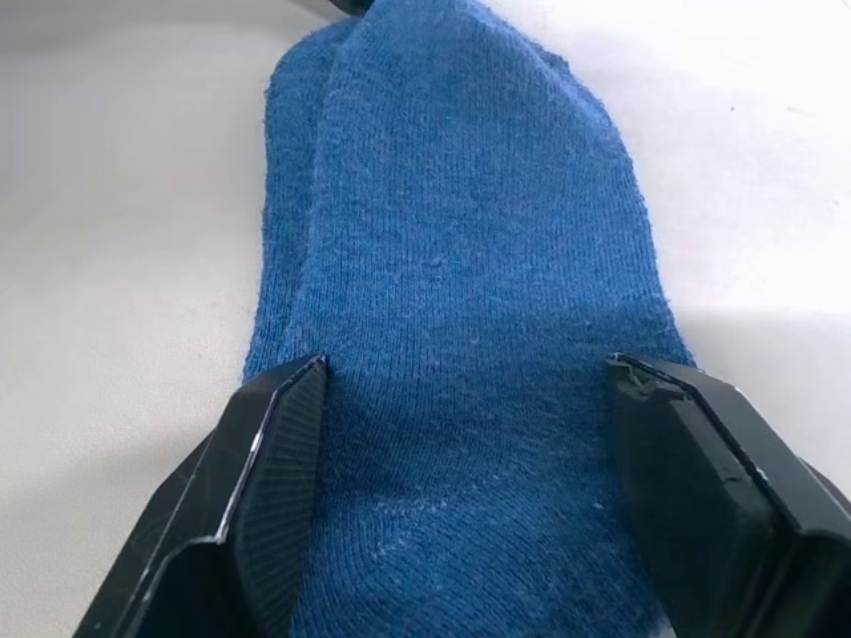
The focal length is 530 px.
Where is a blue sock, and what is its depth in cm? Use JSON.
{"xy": [466, 259], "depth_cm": 10.8}
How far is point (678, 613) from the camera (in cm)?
6.9
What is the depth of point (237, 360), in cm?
10.9
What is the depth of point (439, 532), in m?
0.086
